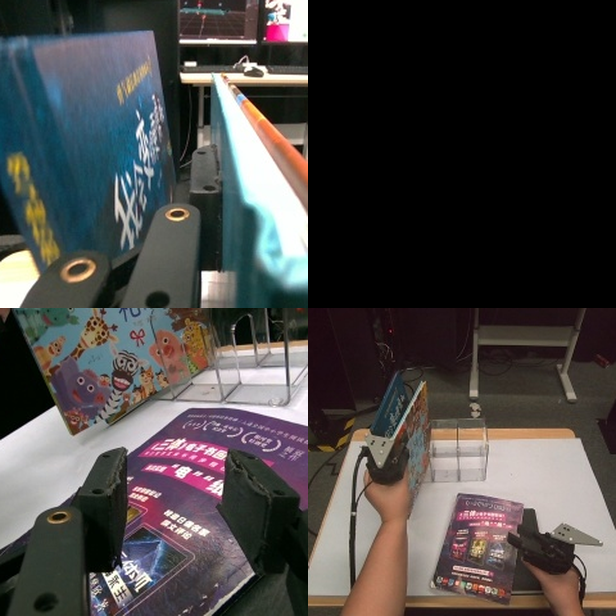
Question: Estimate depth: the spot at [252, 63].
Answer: It's about 1.78 m away.

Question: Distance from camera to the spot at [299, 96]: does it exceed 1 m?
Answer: Yes

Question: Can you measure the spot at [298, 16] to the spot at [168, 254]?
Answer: About 1.79 m.

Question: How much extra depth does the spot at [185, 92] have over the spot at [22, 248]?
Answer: The gap is 0.32 m.

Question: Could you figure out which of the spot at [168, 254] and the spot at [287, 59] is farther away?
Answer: The spot at [287, 59] is more distant.

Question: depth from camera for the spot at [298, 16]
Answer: It's about 1.48 m away.

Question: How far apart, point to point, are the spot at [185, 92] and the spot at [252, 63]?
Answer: That's roughly 0.48 m.

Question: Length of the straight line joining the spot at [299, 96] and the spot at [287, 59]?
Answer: About 0.26 m, straight-line.

